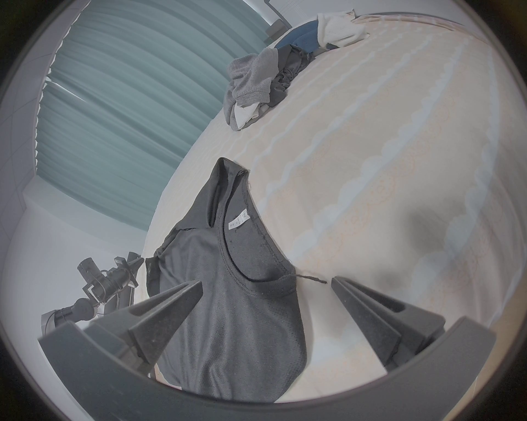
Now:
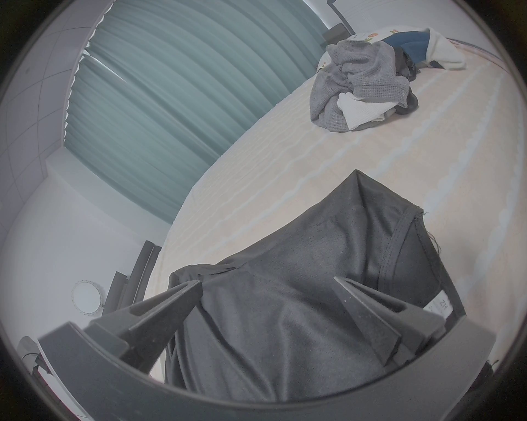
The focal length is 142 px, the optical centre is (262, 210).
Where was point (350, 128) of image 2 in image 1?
[239, 128]
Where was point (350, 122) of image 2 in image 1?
[238, 123]
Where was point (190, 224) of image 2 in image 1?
[161, 221]
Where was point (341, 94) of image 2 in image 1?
[235, 103]
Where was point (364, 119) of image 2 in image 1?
[244, 119]
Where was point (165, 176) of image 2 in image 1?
[136, 186]
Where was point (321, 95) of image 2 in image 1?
[227, 105]
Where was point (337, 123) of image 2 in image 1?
[234, 125]
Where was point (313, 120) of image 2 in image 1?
[228, 123]
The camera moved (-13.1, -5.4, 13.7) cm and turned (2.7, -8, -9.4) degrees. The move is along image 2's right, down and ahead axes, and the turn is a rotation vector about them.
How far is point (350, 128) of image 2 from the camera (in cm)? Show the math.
Match in image 1: (239, 128)
Lens distortion: too large to triangulate
Depth ≈ 20.1 cm
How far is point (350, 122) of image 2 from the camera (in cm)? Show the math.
Match in image 1: (238, 123)
Lens distortion: too large to triangulate
Depth ≈ 19.8 cm
